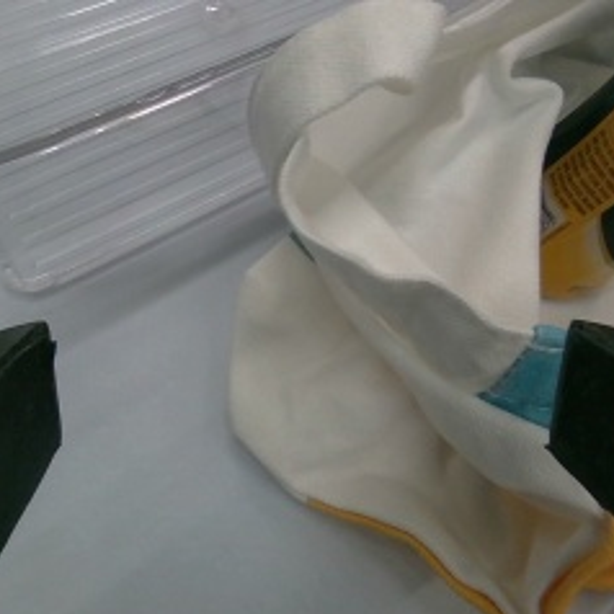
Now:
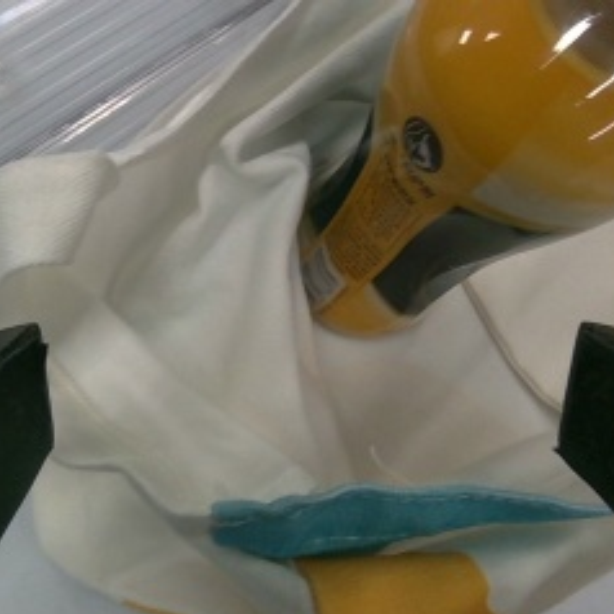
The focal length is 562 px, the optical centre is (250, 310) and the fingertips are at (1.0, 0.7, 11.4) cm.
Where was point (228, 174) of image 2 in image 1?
[490, 87]
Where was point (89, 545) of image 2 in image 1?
[282, 433]
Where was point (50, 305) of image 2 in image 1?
[313, 178]
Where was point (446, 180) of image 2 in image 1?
out of view
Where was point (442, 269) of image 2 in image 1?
out of view
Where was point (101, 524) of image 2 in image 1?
[299, 415]
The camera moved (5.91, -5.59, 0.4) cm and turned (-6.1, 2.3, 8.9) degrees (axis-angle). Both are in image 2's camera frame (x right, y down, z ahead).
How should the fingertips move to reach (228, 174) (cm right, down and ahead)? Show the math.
Same point in image 1: (490, 87)
Lens distortion: small
Corrected for the turn = (490, 87) rotated by (6.1, -2.3, -8.9) degrees = (433, -16)
Disparity in x = 433 - 228 = 205 px
Pixels from centre = 433 - 250 = 183 px
Depth = (focal length * move right - pixels from centre * move ahead) / disparity = (562 * 5.91 - 183 * 0.4) / 205 = (3321.42 - 73.2) / 205 = 3248.22 / 205 = 15.8 cm
Right of the camera = (x - centre x) * depth / focal length = (228 - 250) * 15.8 / 562 = -0.6 cm
Down from the camera = (y - centre y) * depth / focal length = (174 - 310) * 15.8 / 562 = -3.8 cm
Offset = (right, down, depth) - fingertips = (-0.6, -3.8, 15.8) - (1.0, 0.7, 11.4) = (-1.6, -4.5, 4.4) cm
Would the fingertips close on that exact spot? no
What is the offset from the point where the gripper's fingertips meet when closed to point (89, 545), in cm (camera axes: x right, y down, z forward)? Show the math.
Same point in image 1: (282, 433)
Lens distortion: small
Corrected for the turn = (282, 433) rotated by (6.1, -2.3, -8.9) degrees = (273, 367)
Disparity in x = 273 - 89 = 184 px
Pixels from centre = 273 - 250 = 23 px
Depth = (focal length * move right - pixels from centre * move ahead) / disparity = (562 * 5.91 - 23 * 0.4) / 184 = (3321.42 - 9.2) / 184 = 3312.22 / 184 = 18.0 cm
Right of the camera = (x - centre x) * depth / focal length = (89 - 250) * 18.0 / 562 = -5.2 cm
Down from the camera = (y - centre y) * depth / focal length = (545 - 310) * 18.0 / 562 = 7.5 cm
Offset = (right, down, depth) - fingertips = (-5.2, 7.5, 18.0) - (1.0, 0.7, 11.4) = (-6.2, 6.8, 6.6) cm
Would the fingertips close on that exact spot? no
